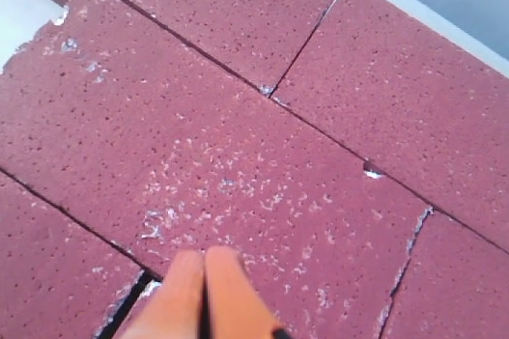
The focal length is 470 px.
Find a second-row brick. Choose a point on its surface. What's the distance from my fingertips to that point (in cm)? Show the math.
Where the fingertips would meet: at (207, 284), depth ≈ 12.0 cm
Second-row brick: at (192, 150), depth ≈ 25.4 cm
Ahead = object depth - fingertip depth = 25.4 - 12.0 = 13.4 cm
Right of the fingertips ≈ -0.9 cm
Down from the fingertips ≈ -3.6 cm
Straight-line distance = √(ahead² + right² + down²) = √(13.4² + (-0.9)² + (-3.6)²) = 13.9 cm
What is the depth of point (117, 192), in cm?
23.7
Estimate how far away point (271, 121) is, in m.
0.270
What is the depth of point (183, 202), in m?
0.242
